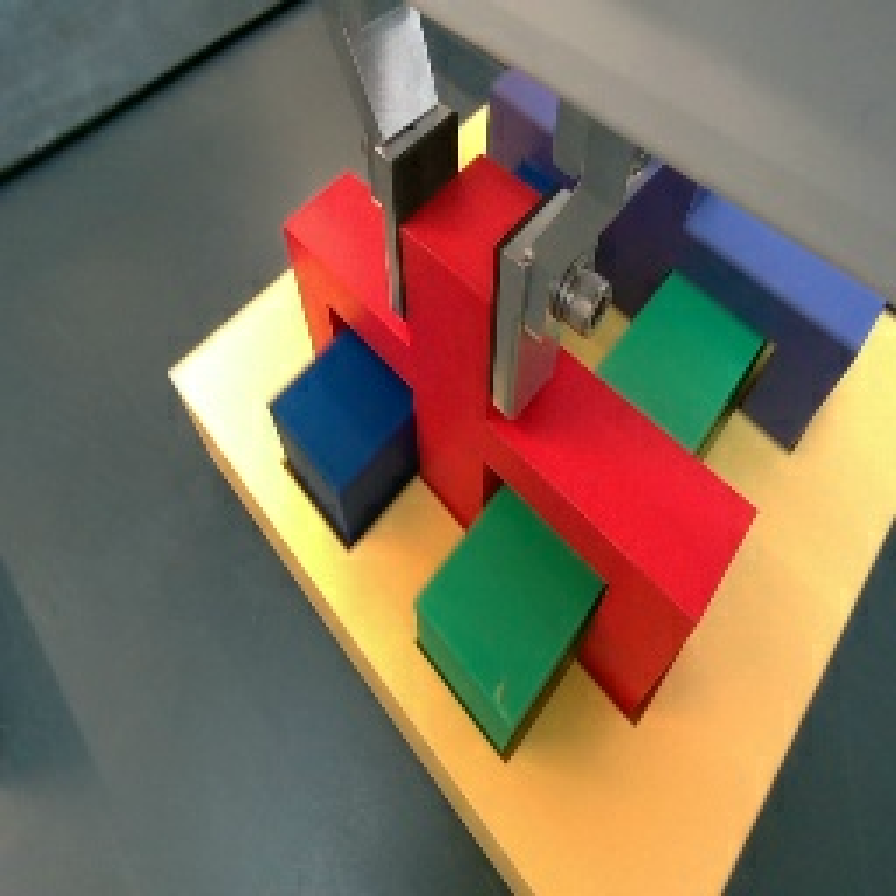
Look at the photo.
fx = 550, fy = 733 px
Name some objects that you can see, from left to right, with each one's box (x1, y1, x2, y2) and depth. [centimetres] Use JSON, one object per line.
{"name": "yellow board", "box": [172, 276, 896, 896], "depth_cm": 15.9}
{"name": "blue block", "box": [270, 329, 416, 546], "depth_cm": 17.9}
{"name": "green block", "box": [416, 486, 606, 752], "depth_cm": 15.2}
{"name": "purple block", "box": [486, 70, 574, 192], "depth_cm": 22.5}
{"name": "green block", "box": [598, 273, 763, 452], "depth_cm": 18.8}
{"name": "blue block", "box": [679, 192, 882, 448], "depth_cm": 17.5}

